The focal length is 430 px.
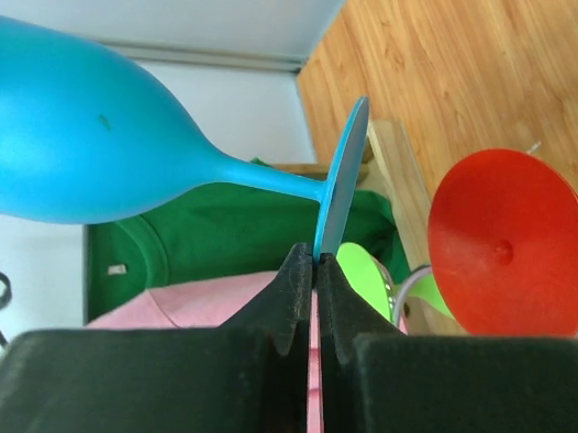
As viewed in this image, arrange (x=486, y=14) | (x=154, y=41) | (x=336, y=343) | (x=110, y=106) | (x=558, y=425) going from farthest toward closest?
(x=154, y=41) → (x=486, y=14) → (x=110, y=106) → (x=336, y=343) → (x=558, y=425)

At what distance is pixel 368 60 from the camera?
64.5 cm

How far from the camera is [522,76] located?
412 millimetres

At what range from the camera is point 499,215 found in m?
0.15

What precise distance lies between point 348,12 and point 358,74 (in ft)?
0.35

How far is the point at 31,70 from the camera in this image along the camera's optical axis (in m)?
0.15

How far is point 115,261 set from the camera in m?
0.49

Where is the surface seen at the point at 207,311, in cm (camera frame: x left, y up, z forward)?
(6.4, -7.5, 34.6)

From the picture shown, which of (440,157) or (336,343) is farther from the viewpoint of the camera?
(440,157)

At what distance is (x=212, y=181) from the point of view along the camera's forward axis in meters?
0.17

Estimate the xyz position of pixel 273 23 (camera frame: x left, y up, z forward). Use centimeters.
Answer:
(3.0, 36.3, 79.8)

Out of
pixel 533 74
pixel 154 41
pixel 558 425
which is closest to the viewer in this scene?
pixel 558 425

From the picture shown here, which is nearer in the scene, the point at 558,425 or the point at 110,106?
the point at 558,425

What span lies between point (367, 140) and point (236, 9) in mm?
354

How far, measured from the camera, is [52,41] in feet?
0.54

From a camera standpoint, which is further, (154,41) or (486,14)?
(154,41)

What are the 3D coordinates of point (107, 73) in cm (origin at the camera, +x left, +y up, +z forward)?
(6.8, 5.4, 16.3)

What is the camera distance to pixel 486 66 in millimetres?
452

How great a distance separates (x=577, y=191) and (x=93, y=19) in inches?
28.87

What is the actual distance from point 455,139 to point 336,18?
0.35m

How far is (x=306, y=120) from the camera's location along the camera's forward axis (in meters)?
0.89

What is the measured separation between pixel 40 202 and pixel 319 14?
2.477 ft

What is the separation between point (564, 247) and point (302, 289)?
8.7 centimetres
